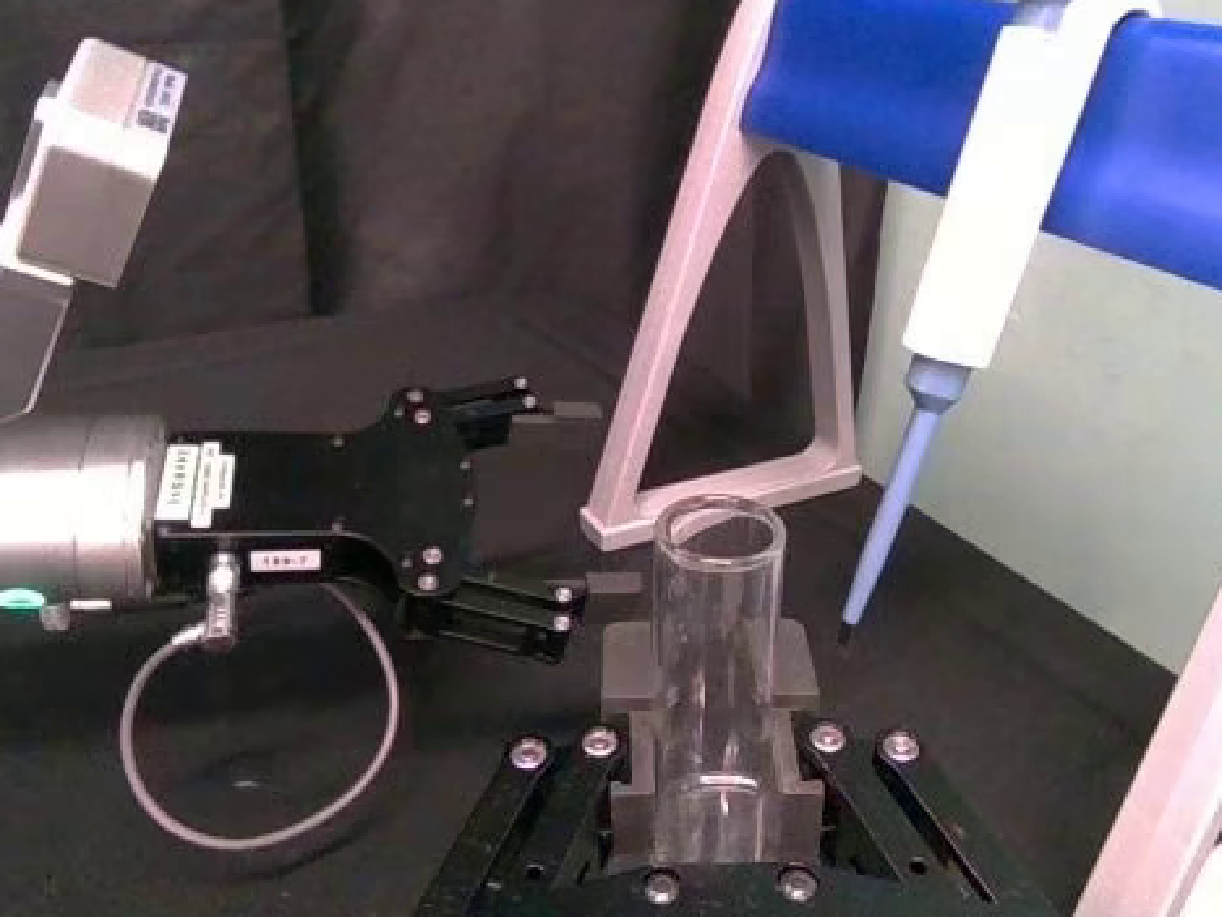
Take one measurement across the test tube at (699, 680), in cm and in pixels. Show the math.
True size ~ 1.6 cm
Edge pixels: (659, 680), (771, 680)
Size in the image = 771 - 659 = 112 px
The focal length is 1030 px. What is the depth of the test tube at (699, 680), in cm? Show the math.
Depth = focal length * true size / size in the image = 1030 * 1.6 / 112 = 14.7 cm
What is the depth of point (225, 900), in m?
0.32
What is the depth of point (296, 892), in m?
0.32
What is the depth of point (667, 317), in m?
0.47
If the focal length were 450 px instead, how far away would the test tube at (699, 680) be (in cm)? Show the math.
Depth = focal length * true size / size in the image = 450 * 1.6 / 112 = 6.4 cm
